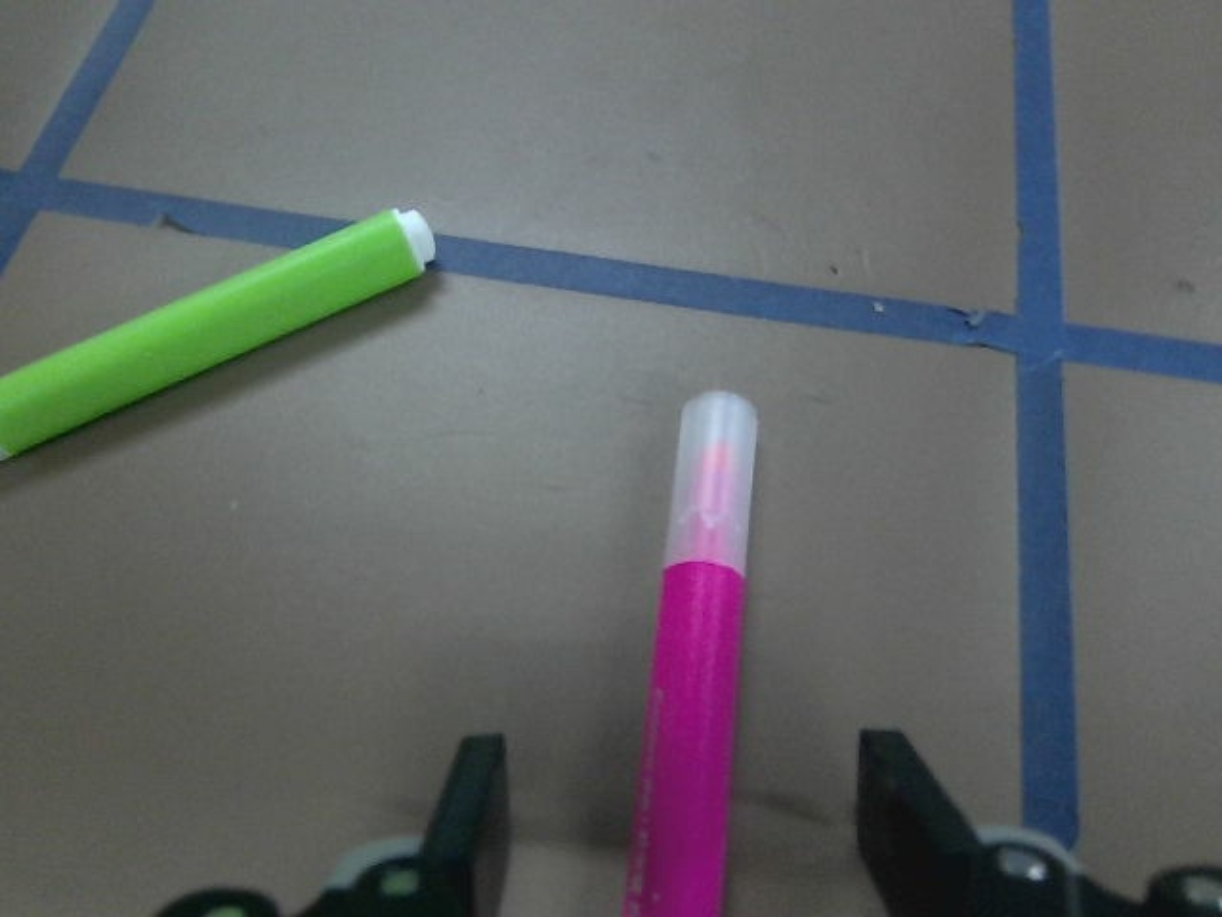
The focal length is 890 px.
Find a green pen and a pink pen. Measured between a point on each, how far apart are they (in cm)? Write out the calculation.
Green pen: pixel (86, 381), depth ≈ 18.1 cm
Pink pen: pixel (680, 830), depth ≈ 14.5 cm
Gap across the image ≈ 14.1 cm
Depth gap = 18.1 − 14.5 = 3.6 cm
Straight-line distance = √(gap across the image² + depth gap²) = √(14.1² + 3.6²) = 14.6 cm
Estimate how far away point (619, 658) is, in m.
0.169
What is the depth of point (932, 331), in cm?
19.7
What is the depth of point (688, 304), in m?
0.200
